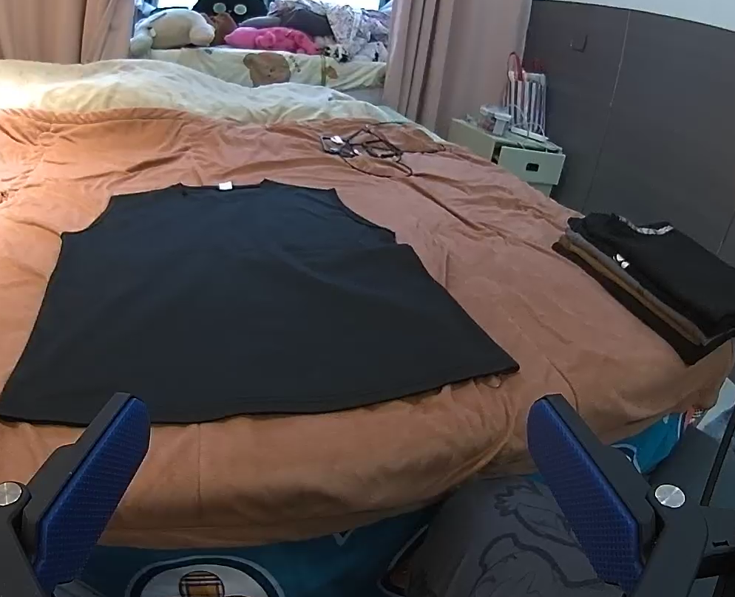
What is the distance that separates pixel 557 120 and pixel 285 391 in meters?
1.949

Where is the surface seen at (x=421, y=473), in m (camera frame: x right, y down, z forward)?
(0.049, 0.155, 0.376)

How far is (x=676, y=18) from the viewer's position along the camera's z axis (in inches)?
45.08

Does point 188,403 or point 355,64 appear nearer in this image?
point 188,403

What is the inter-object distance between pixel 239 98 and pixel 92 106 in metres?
0.490

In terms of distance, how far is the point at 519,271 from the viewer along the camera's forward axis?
681mm

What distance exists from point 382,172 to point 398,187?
0.084m

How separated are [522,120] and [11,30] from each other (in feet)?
7.371

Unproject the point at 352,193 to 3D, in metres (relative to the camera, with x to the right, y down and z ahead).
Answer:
(-0.028, -0.204, 0.860)

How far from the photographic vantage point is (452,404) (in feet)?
1.348

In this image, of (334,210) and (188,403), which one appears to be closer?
(188,403)

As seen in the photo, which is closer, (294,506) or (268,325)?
(294,506)

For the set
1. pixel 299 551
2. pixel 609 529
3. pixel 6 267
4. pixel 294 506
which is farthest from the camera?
pixel 6 267

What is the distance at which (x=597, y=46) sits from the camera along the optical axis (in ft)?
4.989

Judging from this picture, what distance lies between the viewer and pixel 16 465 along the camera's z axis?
0.253 m

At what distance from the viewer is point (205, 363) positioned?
1.335ft

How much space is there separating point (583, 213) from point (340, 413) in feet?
5.866

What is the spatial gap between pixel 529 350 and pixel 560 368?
0.043 m

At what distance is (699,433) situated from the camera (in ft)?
2.042

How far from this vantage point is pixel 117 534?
279 millimetres

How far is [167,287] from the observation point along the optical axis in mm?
499

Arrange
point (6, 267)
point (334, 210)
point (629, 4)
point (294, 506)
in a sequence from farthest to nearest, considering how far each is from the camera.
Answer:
1. point (629, 4)
2. point (334, 210)
3. point (6, 267)
4. point (294, 506)

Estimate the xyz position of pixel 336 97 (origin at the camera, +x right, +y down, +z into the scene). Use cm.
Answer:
(-9.8, -66.4, 138.9)
